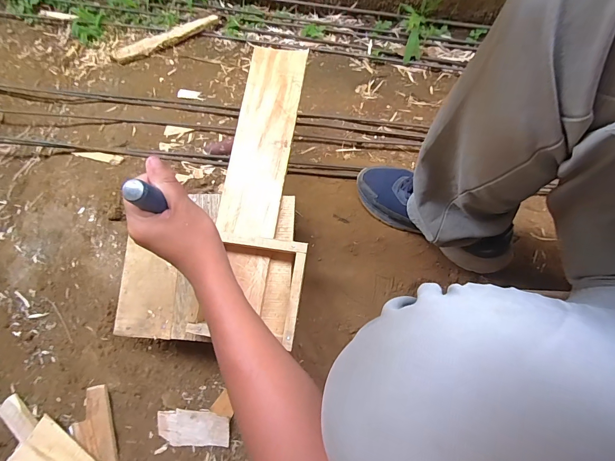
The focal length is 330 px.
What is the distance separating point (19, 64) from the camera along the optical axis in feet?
2.902

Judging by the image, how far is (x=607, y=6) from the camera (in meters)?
0.174

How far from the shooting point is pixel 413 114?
0.752 meters

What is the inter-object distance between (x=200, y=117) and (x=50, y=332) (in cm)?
52.9

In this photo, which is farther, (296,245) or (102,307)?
(102,307)

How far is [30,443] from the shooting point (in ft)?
1.842

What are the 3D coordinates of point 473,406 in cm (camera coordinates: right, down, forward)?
(6.9, 7.3, 13.7)

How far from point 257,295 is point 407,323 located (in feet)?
1.187

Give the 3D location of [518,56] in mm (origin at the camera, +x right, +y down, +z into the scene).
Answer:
(149, -123, 232)

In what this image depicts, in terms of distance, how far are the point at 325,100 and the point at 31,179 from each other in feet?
2.222

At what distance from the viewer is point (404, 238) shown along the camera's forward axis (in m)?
0.623

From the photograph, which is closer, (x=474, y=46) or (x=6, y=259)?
(x=6, y=259)

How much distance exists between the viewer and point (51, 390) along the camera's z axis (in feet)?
2.013

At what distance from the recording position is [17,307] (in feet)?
2.012

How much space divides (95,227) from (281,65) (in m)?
0.451

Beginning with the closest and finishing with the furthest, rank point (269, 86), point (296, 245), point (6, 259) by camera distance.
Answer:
point (296, 245) < point (269, 86) < point (6, 259)

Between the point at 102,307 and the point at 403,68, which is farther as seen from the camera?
the point at 403,68

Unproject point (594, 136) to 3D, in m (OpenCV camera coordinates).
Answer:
(0.193, -0.063, 0.219)

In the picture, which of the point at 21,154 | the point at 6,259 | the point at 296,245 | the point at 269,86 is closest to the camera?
the point at 296,245

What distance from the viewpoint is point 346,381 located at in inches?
6.83

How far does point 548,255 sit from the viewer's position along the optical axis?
0.595m

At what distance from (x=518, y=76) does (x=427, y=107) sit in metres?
0.555

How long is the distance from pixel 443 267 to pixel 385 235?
4.65 inches
